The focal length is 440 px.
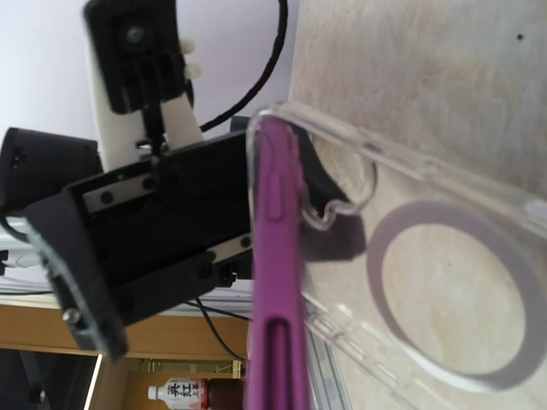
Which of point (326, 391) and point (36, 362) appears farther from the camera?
point (36, 362)

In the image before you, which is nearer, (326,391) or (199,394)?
(326,391)

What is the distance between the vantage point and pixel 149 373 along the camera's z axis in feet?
21.104

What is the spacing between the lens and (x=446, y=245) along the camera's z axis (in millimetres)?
187

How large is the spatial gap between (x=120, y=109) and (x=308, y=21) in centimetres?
40.1

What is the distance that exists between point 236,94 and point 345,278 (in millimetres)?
425

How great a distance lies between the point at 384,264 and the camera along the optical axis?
10.15 inches

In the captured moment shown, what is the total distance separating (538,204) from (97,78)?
17.1 cm

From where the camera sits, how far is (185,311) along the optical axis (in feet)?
2.680

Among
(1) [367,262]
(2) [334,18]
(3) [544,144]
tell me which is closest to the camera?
(3) [544,144]

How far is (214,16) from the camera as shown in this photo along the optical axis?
613 millimetres

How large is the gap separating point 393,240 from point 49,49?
0.604m

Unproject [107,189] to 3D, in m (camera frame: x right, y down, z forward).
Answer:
(-0.072, -0.007, 0.188)

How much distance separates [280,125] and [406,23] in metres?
0.164

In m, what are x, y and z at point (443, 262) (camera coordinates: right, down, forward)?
(0.079, 0.026, 0.188)

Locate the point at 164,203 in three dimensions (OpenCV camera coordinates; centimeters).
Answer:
(-4.7, -0.1, 19.2)

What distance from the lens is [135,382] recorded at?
20.676ft

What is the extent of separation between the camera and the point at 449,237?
0.608 ft

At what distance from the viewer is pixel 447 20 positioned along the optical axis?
7.42 inches

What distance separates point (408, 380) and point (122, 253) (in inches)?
6.20

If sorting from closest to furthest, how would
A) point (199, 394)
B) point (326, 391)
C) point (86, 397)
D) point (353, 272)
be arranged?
1. point (353, 272)
2. point (326, 391)
3. point (199, 394)
4. point (86, 397)

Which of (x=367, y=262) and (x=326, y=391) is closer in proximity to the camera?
(x=367, y=262)

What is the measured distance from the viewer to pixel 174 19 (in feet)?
0.538
